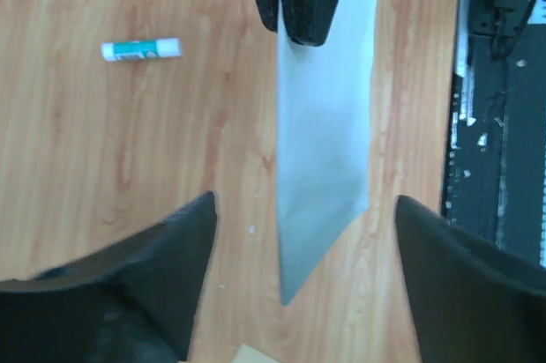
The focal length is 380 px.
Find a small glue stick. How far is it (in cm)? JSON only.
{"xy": [162, 48], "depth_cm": 41.6}
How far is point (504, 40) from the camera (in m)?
0.45
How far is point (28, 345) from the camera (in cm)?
5.3
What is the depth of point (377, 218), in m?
0.44
